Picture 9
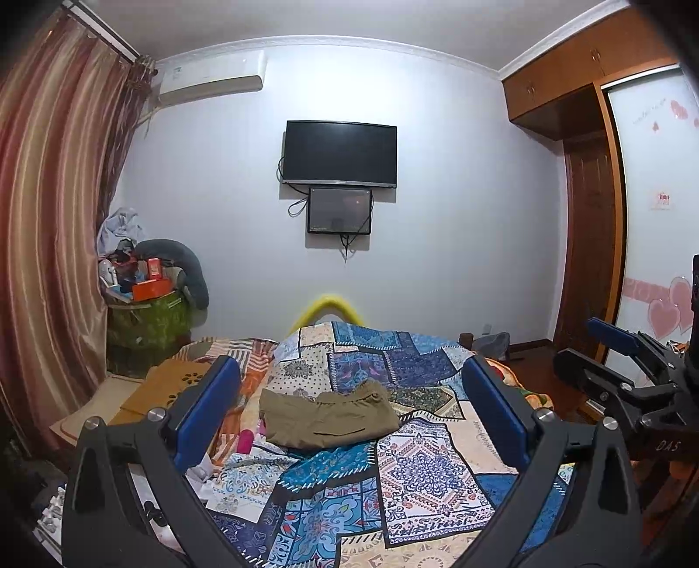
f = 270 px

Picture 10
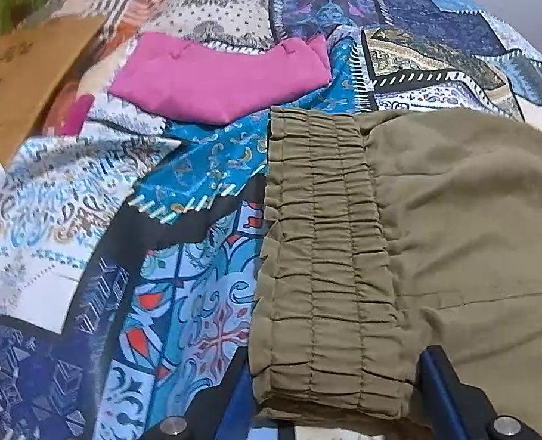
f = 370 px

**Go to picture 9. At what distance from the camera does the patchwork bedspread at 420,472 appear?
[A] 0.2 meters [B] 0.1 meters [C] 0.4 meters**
[C] 0.4 meters

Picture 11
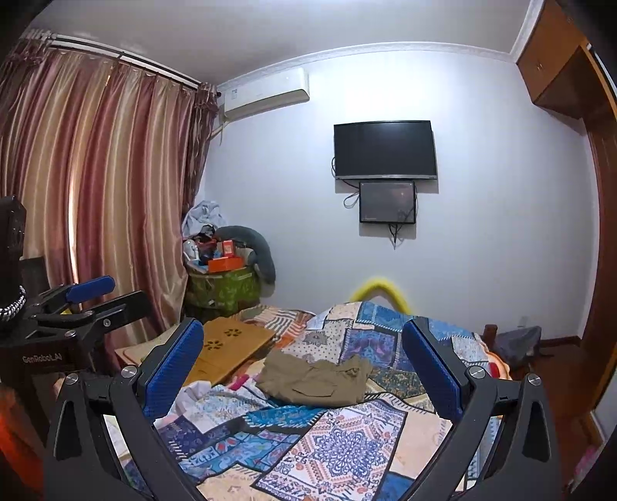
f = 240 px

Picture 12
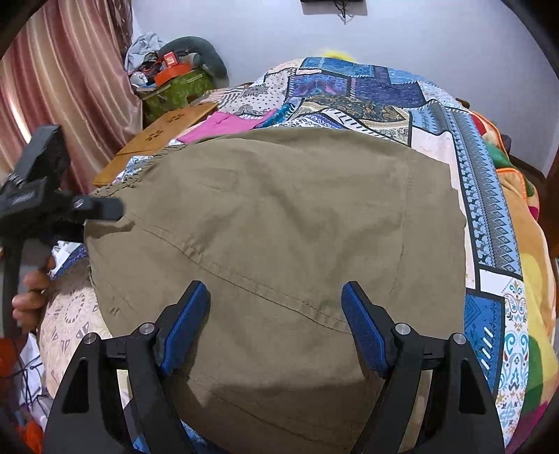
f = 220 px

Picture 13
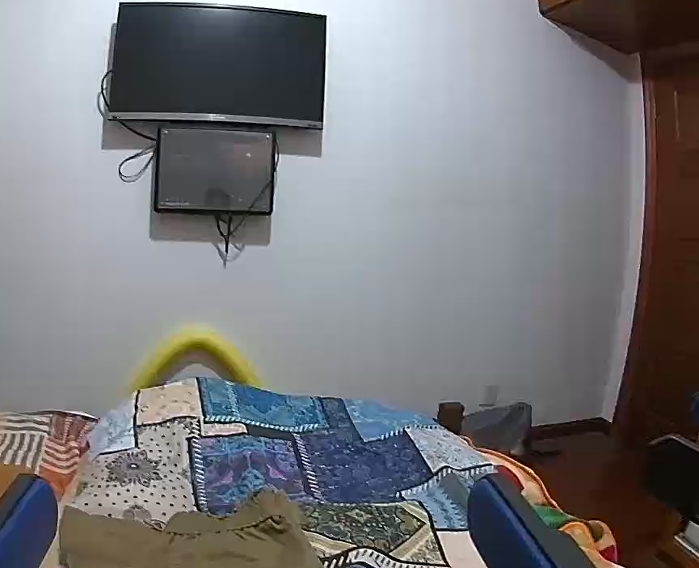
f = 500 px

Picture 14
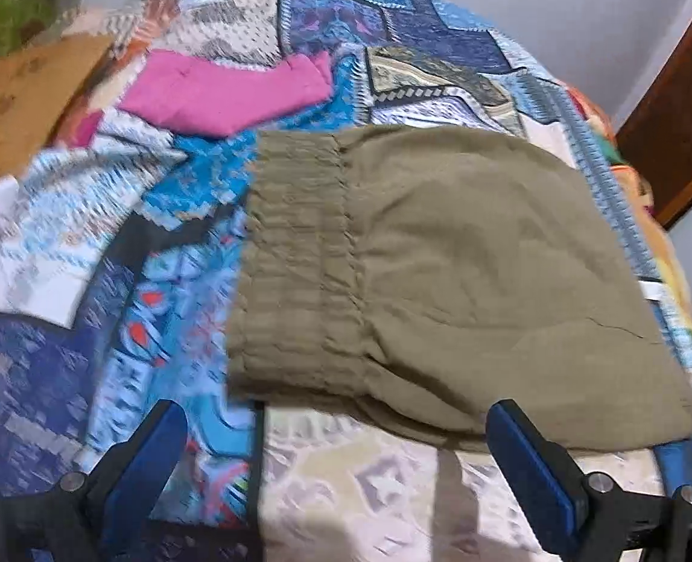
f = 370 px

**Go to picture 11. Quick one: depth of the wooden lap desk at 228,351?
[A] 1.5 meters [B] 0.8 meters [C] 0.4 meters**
[B] 0.8 meters

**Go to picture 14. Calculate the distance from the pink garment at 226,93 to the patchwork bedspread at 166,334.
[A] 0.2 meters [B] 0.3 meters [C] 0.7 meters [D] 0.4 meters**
[B] 0.3 meters

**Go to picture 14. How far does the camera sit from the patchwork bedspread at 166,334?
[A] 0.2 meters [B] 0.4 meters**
[A] 0.2 meters

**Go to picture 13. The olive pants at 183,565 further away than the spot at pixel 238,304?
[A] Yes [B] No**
[B] No

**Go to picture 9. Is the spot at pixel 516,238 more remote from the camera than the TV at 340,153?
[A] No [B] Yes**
[B] Yes

